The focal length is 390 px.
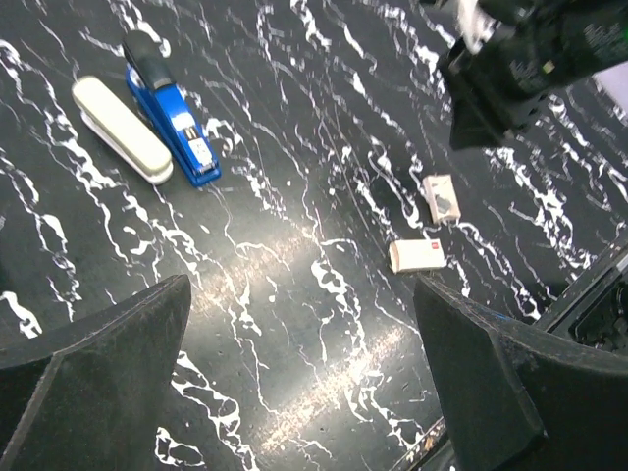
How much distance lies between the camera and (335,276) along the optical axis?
401 mm

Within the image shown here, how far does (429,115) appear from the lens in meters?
0.496

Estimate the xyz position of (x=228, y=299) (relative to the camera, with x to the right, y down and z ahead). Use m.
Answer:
(-0.075, 0.058, 0.367)

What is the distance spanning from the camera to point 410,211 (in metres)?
0.447

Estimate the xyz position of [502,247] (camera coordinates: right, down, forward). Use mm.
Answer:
(239, 11, 465)

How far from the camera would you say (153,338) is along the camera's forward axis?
11.4 cm

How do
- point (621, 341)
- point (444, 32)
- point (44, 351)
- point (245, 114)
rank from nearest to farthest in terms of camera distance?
1. point (44, 351)
2. point (245, 114)
3. point (621, 341)
4. point (444, 32)

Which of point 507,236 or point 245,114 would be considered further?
point 507,236

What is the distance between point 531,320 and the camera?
0.445 metres

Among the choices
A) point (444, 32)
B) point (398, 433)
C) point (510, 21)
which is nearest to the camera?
point (510, 21)

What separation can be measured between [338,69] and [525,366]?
470 mm

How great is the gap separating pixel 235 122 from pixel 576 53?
0.309 m

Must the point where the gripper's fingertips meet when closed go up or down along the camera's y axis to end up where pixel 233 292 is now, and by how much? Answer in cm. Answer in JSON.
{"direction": "down", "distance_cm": 3.4}

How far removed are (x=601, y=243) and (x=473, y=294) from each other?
22.5cm

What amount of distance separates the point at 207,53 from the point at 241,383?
0.361 metres

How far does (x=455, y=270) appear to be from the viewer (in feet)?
1.440

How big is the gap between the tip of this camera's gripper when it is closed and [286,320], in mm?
235

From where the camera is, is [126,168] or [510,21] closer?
[510,21]

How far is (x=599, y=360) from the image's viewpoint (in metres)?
0.068

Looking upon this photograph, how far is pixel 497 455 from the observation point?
0.086m

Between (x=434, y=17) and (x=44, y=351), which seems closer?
(x=44, y=351)

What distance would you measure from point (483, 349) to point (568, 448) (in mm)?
28

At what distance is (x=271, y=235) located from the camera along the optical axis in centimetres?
39.6

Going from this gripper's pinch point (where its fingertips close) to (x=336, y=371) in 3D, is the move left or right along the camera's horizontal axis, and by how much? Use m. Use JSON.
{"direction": "right", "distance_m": 0.030}

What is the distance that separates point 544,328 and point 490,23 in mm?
337

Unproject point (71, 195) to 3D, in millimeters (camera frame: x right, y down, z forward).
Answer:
(-222, -40, 358)

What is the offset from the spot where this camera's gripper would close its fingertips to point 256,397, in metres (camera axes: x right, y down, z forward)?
(-0.044, 0.127, 0.199)
